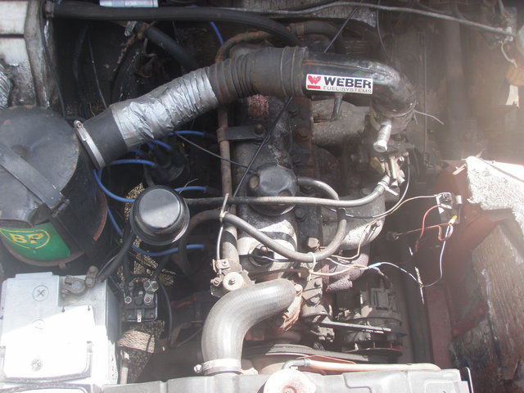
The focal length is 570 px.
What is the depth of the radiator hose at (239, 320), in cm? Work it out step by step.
Edges: (274, 279), (203, 374)
Real size ≈ 16.4 cm
Size in pixels = √((274 - 203)² + (374 - 279)²) = 119 px
Depth = focal length · real size / size in pixels = 570 · 16.4 / 119 = 78.6 cm
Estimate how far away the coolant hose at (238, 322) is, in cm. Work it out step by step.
Edges: (276, 279), (204, 374)
Real size ≈ 16.5 cm
Size in pixels = √((276 - 204)² + (374 - 279)²) = 119 px
Depth = focal length · real size / size in pixels = 570 · 16.5 / 119 = 79.0 cm
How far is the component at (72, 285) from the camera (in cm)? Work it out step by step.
Edges: (60, 288), (87, 288)
Real size ≈ 4.4 cm
Size in pixels = 87 - 60 = 27 px
Depth = focal length · real size / size in pixels = 570 · 4.4 / 27 = 92.9 cm
